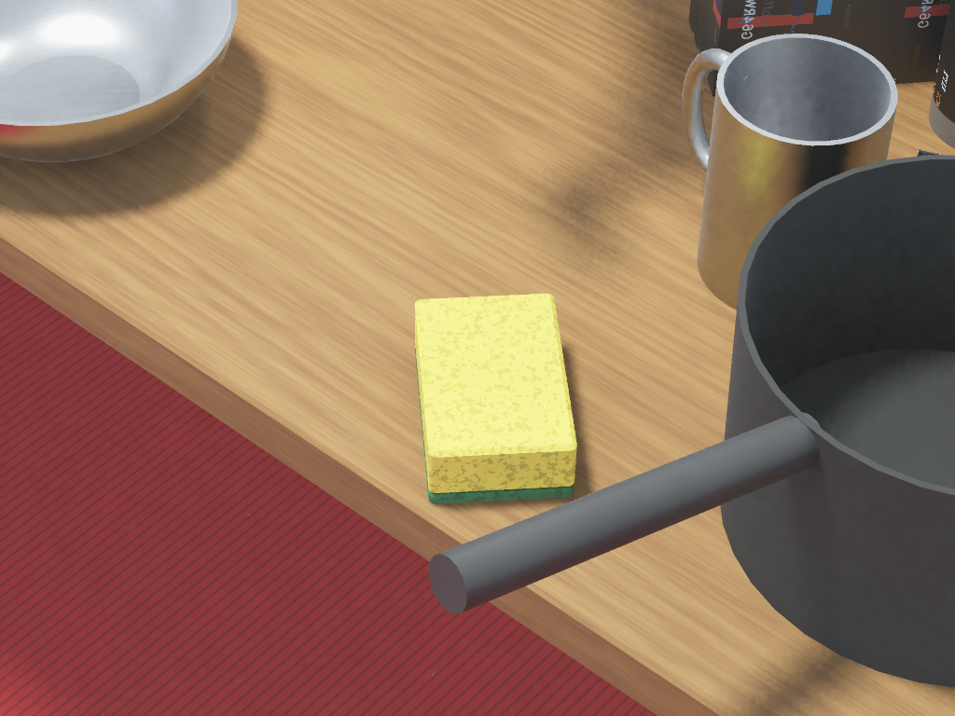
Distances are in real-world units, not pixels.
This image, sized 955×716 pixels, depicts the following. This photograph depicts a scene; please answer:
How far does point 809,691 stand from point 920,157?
0.769 ft

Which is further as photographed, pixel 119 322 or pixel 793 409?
pixel 119 322

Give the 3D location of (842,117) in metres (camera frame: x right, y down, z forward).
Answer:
(0.171, -0.113, 1.068)

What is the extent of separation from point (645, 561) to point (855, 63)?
0.257m

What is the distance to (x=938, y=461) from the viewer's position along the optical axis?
100.0 cm

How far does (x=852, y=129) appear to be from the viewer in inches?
42.00

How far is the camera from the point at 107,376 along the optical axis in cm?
192.0

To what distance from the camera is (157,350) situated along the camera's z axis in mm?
1059

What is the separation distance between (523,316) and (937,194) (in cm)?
18.9

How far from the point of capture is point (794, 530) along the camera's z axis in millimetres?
903

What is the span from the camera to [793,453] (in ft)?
2.802

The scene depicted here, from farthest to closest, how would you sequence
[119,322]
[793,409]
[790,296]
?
[119,322] > [790,296] > [793,409]

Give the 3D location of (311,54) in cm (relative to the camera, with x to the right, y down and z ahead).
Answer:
(-8.8, -16.1, 120.6)

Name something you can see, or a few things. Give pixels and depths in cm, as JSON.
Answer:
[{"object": "sponge", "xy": [493, 399], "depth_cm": 98.3}]

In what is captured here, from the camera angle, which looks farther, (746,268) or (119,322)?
(119,322)

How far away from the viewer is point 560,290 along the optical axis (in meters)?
1.080

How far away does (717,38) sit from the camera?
116.2 cm

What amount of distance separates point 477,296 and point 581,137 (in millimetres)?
130
